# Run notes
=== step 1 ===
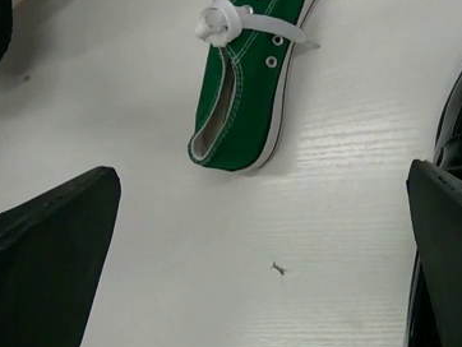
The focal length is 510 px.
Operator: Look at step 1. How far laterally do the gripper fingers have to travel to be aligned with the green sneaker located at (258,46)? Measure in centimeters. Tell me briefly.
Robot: 0.9 centimeters to the left, roughly.
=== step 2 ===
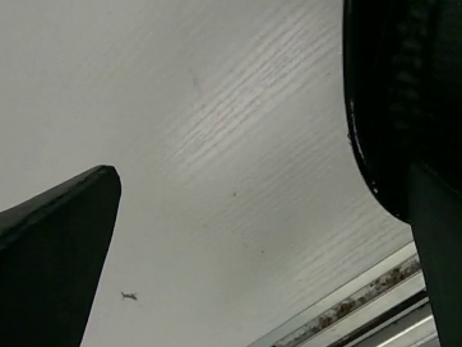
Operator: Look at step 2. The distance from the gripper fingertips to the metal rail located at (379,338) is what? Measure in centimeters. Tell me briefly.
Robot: Around 17.9 centimeters, I'd say.
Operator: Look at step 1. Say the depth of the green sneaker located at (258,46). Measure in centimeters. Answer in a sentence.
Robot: I'd say 36.0 centimeters.
